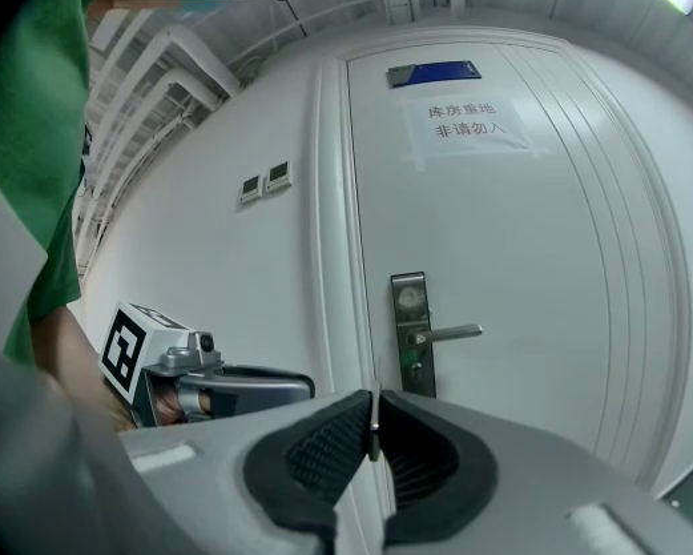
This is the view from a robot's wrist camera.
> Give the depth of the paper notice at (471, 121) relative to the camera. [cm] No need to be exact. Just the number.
39
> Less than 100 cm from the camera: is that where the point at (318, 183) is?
Yes
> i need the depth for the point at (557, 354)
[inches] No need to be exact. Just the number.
10
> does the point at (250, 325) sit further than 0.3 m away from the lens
Yes
